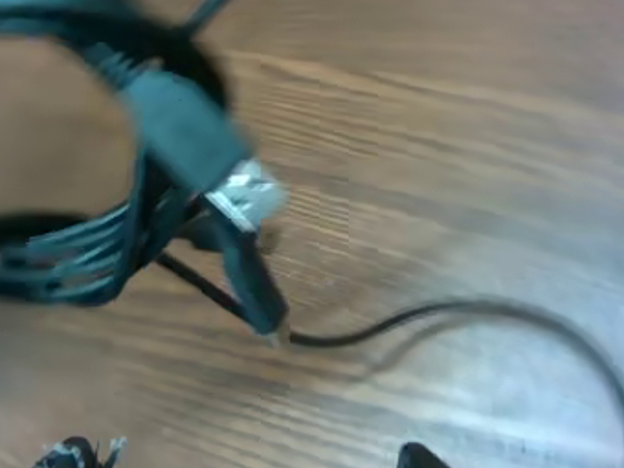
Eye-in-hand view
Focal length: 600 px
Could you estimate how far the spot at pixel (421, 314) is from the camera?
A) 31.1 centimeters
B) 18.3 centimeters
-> A)
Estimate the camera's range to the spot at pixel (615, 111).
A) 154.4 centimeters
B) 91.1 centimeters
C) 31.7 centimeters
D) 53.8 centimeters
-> C)
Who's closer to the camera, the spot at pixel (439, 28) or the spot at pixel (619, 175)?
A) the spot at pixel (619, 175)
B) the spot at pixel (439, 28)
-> A)
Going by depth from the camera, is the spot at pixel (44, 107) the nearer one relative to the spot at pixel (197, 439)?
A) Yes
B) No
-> B)
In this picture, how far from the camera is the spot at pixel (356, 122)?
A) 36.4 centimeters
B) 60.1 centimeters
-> A)
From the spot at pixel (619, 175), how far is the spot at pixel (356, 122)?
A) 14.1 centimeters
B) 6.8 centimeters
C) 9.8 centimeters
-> A)
